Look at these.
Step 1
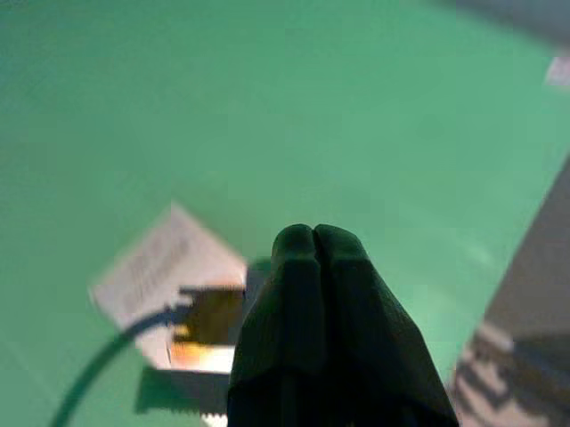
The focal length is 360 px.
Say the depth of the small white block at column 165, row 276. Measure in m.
0.150 m
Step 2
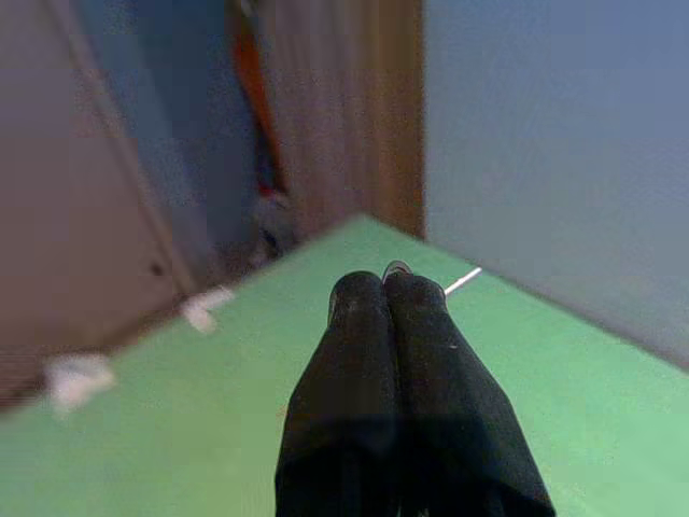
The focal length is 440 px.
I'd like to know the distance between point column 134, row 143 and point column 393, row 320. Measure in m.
1.031 m
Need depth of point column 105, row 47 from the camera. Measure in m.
0.868 m
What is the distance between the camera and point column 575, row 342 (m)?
0.369 m
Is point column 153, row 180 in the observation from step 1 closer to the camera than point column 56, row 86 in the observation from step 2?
yes
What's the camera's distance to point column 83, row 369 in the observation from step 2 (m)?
0.406 m
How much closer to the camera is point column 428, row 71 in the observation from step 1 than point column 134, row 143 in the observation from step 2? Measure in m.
0.752 m
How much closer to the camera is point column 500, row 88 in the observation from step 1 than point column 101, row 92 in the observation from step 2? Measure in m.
0.691 m
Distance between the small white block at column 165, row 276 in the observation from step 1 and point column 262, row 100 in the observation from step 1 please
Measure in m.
0.106 m
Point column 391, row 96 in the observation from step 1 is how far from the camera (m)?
0.195 m
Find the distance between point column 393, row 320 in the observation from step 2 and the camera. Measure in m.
0.077 m
